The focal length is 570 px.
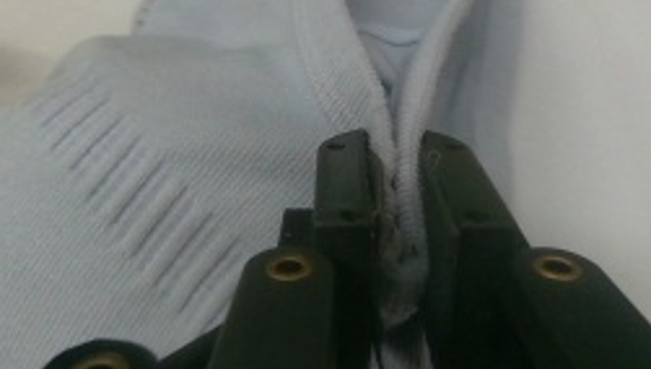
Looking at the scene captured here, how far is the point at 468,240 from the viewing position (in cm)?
7.1

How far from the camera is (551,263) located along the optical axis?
0.07m

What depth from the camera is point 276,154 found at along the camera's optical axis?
4.30 inches

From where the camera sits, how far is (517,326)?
66mm

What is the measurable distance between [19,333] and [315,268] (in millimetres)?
67

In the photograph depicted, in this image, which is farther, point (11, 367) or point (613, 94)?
point (613, 94)

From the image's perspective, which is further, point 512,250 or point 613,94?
point 613,94

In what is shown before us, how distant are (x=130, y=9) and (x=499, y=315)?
0.819ft

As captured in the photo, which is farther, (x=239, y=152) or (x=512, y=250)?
(x=239, y=152)

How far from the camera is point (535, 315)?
0.06 meters

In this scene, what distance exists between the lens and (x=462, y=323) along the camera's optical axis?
0.249 ft

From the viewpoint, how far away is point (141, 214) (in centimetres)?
10.4

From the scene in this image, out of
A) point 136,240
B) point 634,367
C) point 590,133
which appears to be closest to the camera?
point 634,367

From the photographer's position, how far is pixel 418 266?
0.09 metres

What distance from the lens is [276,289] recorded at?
65 mm

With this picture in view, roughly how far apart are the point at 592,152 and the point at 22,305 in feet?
0.60

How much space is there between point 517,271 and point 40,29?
27.3 cm

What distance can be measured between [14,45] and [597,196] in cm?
26.3

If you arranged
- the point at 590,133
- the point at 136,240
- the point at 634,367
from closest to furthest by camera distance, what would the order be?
the point at 634,367 < the point at 136,240 < the point at 590,133

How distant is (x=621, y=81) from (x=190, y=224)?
7.24 inches

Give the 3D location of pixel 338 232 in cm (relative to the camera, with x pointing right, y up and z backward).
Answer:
(0.2, -0.6, -7.1)

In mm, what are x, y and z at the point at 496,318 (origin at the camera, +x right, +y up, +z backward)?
(23, -18, -76)

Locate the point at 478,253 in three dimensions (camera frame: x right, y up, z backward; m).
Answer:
(0.019, -0.009, -0.072)
